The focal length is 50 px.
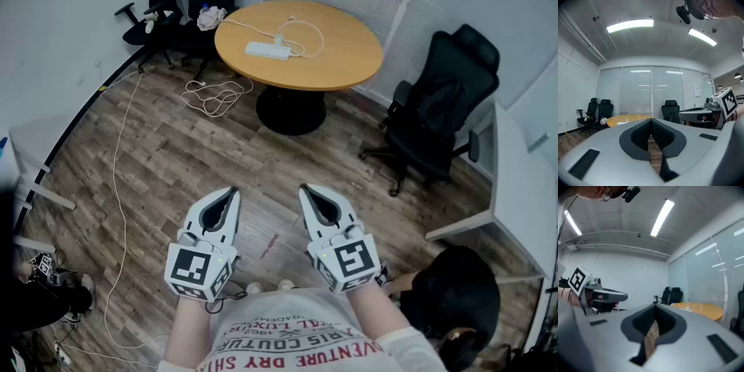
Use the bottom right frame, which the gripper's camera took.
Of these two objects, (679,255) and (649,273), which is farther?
(649,273)

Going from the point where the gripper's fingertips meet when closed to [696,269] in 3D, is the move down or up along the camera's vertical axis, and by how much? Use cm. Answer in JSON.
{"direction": "up", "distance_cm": 30.7}

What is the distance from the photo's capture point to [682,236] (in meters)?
1.635

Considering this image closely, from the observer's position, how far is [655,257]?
287.9 cm

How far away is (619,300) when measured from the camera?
15.2 centimetres

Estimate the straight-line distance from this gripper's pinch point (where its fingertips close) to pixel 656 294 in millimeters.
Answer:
2614

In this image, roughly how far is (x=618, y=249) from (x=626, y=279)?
140.8 cm

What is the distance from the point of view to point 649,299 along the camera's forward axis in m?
2.504

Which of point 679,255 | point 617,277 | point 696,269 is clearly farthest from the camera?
point 617,277

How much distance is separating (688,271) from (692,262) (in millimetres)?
316

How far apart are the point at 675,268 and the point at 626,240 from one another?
2805mm

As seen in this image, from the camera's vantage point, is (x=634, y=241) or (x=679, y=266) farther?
(x=634, y=241)

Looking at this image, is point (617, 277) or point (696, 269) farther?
point (617, 277)

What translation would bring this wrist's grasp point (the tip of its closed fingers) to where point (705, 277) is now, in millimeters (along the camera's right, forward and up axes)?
(1325, 860, 93)

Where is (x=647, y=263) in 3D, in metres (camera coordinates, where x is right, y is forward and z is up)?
(-0.162, 2.720, 0.807)

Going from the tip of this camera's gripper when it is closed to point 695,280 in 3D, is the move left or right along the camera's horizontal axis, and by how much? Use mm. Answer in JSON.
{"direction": "right", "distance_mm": 1244}

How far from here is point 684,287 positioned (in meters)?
1.627

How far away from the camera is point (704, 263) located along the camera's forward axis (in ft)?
3.201

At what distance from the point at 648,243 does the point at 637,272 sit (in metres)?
1.649

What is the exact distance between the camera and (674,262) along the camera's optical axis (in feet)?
7.406

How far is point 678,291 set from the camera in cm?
178.9

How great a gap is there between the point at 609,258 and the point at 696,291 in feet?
12.395

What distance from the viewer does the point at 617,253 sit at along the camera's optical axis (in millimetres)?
2430

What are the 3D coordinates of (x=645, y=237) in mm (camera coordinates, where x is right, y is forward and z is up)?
(-306, 2184, 1922)

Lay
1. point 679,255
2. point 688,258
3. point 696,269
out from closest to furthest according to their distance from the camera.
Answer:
point 696,269
point 688,258
point 679,255

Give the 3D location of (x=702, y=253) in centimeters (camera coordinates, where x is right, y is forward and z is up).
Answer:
(135.6, 101.5, 67.3)

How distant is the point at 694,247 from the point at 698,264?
58.5cm
